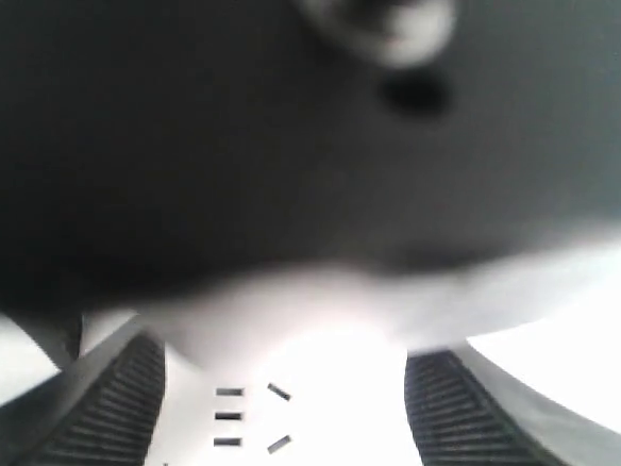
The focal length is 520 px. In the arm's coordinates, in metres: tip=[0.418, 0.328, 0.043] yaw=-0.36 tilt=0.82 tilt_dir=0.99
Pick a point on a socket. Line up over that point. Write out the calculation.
Socket: at (248, 417)
Spot straight below the gripper: (256, 401)
Gap right in the picture ≈ -0.003 m
Gap up in the picture ≈ -0.004 m
Picture right, in the arm's axes = (cos(yaw), sin(yaw)) = (cos(-0.36), sin(-0.36)) = (0.936, -0.352)
Picture up, in the arm's axes = (-sin(yaw), cos(yaw)) = (0.352, 0.936)
Move = gap right × picture right + gap up × picture up = -0.003 × (0.936, -0.352) + (-0.004) × (0.352, 0.936) = (-0.004, -0.003) m
New position = tip + move = (0.418, 0.328) + (-0.004, -0.003) = (0.414, 0.325) m
Distance to move = √((-0.004)² + (-0.003)²) = 0.005 m
Lined up already (within 0.02 m)? 0.005 < 0.02, so yes
